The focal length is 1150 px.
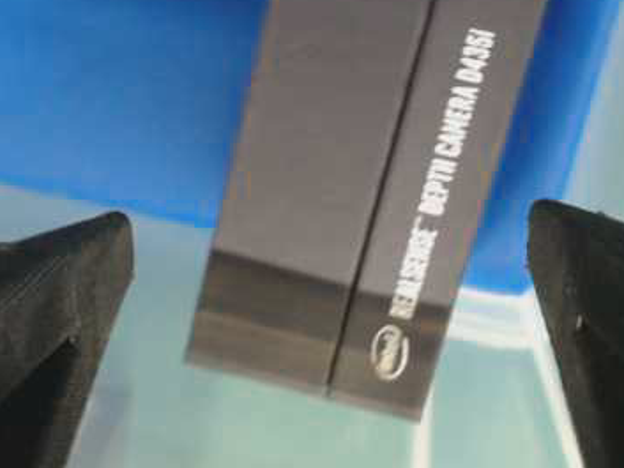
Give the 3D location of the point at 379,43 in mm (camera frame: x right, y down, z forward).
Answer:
(13, -37, 220)

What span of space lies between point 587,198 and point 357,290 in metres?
0.095

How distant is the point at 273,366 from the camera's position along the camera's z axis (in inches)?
9.53

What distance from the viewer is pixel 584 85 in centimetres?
30.7

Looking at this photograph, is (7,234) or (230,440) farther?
(7,234)

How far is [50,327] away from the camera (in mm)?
134

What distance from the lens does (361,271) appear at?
23.4cm

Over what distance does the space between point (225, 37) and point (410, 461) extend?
0.429 feet

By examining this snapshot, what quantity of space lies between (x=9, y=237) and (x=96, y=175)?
0.112ft

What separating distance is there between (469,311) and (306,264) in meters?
0.119

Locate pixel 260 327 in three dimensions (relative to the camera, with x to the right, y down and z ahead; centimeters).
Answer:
(-1.1, 1.9, 24.0)

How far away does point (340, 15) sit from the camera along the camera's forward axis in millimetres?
219

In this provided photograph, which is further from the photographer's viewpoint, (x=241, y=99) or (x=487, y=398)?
(x=241, y=99)

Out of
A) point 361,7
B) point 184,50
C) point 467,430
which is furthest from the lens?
point 184,50

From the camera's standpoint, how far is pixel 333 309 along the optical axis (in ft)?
0.777

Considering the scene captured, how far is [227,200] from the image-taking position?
233mm

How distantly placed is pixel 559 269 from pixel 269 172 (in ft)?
0.303

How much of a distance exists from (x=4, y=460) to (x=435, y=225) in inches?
4.79

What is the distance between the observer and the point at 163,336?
293 millimetres

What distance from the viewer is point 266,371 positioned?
243 millimetres

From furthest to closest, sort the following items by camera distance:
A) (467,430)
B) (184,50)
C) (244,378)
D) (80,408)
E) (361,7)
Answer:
(184,50) → (467,430) → (244,378) → (361,7) → (80,408)

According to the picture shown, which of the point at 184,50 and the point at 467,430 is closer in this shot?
the point at 467,430

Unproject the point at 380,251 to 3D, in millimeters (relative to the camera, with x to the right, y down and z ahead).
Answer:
(14, 4, 232)
